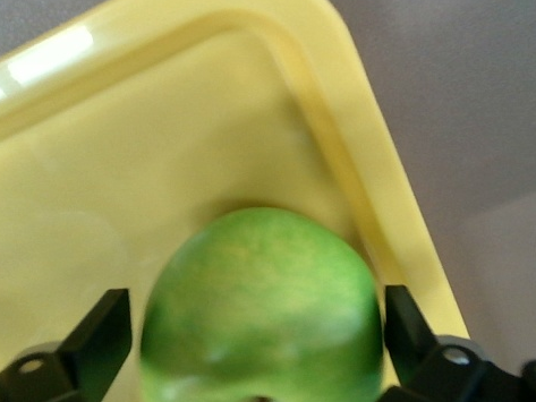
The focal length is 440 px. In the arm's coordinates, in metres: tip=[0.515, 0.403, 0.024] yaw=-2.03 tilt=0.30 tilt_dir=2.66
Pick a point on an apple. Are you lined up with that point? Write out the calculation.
Apple: at (263, 306)
Spot straight below the gripper: (261, 252)
Gap right in the picture: about 0.005 m
Gap up in the picture: about 0.028 m (measured in the arm's xy plane; from this camera angle, the point appears below the landing spot)
Picture right, in the arm's axes = (cos(yaw), sin(yaw)) = (cos(-2.03), sin(-2.03)) = (-0.443, -0.896)
Picture up, in the arm's axes = (-sin(yaw), cos(yaw)) = (0.896, -0.443)
Move = gap right * picture right + gap up * picture up = 0.005 * (-0.443, -0.896) + 0.028 * (0.896, -0.443) = (0.023, -0.017) m
New position = tip + move = (0.515, 0.403) + (0.023, -0.017) = (0.538, 0.386) m
Distance to move = sqrt(0.023^2 + (-0.017)^2) = 0.029 m
Lined up (within 0.02 m)? 0.029 >= 0.02, so no
